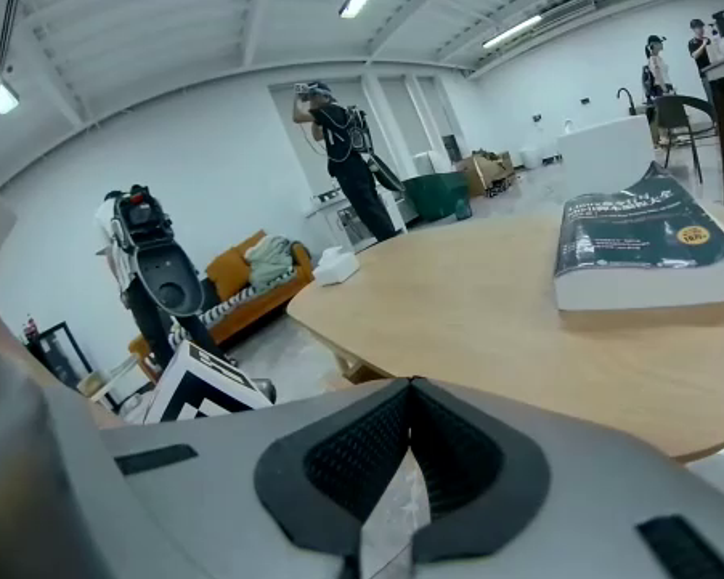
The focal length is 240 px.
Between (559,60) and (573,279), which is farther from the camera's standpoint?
(559,60)

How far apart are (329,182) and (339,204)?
82.8 centimetres

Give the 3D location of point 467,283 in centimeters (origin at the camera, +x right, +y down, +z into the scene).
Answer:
(15.5, -0.7, 33.7)

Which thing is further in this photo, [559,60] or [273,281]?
[559,60]

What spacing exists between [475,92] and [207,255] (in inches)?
230.57

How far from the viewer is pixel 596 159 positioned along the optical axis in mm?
1151

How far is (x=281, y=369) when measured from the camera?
4.726 ft

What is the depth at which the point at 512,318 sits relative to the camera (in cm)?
22.5

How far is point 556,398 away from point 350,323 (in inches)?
12.61

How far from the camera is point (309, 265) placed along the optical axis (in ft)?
7.273

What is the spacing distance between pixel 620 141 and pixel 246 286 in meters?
3.284

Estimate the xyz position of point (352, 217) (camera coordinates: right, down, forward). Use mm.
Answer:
(-137, -895, 2990)

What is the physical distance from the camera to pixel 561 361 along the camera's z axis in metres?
0.151

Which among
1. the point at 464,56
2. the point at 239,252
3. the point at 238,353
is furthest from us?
the point at 464,56

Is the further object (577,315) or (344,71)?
(344,71)

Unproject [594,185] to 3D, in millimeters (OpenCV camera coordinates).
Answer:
(1796, -793, 1261)

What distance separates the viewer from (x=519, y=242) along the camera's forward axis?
361 mm

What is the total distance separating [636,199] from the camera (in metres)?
0.184

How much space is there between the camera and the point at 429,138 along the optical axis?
3.740 m

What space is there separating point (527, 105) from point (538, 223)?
5538 millimetres

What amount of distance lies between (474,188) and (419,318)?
4.009 meters

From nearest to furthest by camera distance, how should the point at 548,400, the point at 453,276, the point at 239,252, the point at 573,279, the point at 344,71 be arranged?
the point at 548,400 < the point at 573,279 < the point at 453,276 < the point at 239,252 < the point at 344,71

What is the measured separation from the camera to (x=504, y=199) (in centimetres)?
255.3
